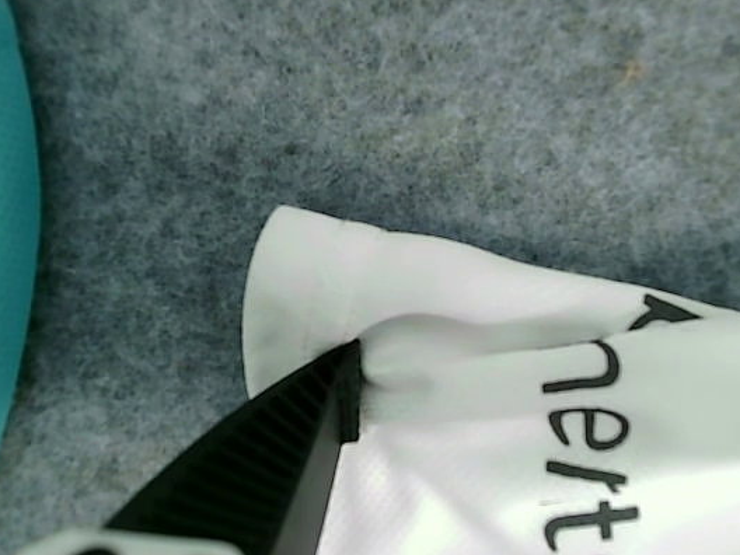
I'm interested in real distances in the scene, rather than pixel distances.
the point at (606, 285)–the point at (160, 275) distance:
8.2 centimeters
range to the point at (482, 119):
10.8 centimeters
sensor-to-point at (585, 408) distance:
11.3 centimeters
distance between the point at (585, 408) and the point at (60, 300):
10.0 centimeters
the point at (289, 212) depth estimate:
11.4 centimeters
the point at (606, 285) range from camera:
11.4 centimeters
